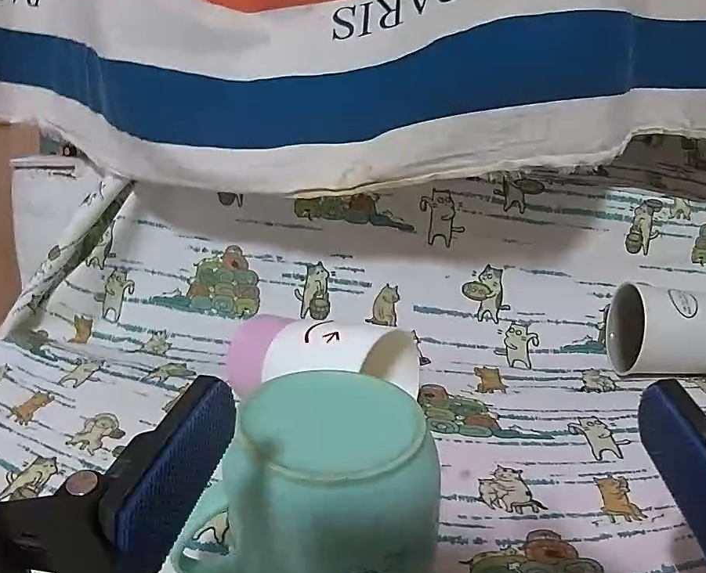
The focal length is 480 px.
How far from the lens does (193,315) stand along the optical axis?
446 millimetres

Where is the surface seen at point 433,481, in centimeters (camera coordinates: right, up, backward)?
(2.7, -7.0, -16.1)

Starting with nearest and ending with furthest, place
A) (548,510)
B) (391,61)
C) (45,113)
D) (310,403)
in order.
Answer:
1. (310,403)
2. (548,510)
3. (391,61)
4. (45,113)

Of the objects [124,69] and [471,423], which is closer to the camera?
[471,423]

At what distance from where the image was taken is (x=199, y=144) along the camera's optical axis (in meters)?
0.367

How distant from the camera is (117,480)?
7.6 cm

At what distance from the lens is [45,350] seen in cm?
37.1

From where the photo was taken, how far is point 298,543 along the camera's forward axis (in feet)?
0.470

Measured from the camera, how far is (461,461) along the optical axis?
276 mm

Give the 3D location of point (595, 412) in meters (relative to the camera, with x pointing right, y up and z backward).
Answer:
(0.176, -0.098, -0.316)

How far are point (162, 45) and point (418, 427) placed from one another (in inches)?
14.21

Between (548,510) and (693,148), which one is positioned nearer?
(548,510)

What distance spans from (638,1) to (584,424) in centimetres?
34.6

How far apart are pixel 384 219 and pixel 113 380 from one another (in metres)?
0.272

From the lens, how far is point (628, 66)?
0.283 meters

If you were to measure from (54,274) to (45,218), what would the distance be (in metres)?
0.143

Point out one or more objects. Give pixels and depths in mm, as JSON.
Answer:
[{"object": "cat-print tablecloth", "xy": [512, 257], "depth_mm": 422}, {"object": "upturned green mug", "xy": [334, 509], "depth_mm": 141}]

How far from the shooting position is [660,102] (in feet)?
1.092
